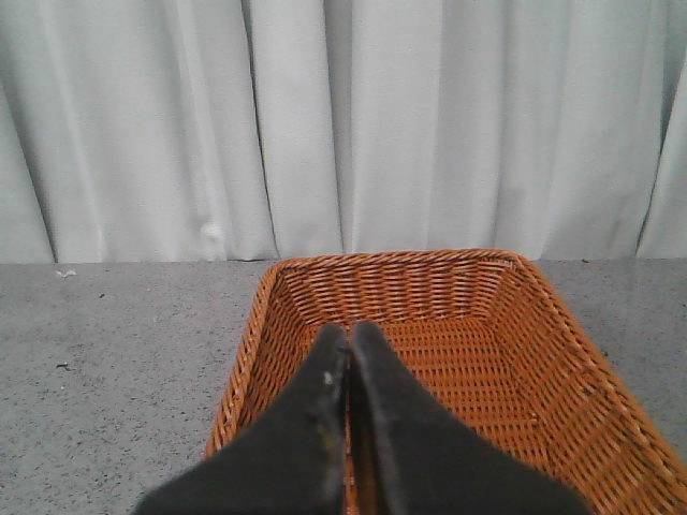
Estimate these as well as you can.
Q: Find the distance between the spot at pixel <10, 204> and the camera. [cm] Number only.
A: 63.0
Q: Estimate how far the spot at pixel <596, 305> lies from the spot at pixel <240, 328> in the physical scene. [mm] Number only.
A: 354
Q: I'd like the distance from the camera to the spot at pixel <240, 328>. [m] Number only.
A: 0.512
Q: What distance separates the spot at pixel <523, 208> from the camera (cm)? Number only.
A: 62.7
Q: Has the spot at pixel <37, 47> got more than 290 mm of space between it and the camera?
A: yep
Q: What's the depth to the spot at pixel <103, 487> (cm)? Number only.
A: 34.7
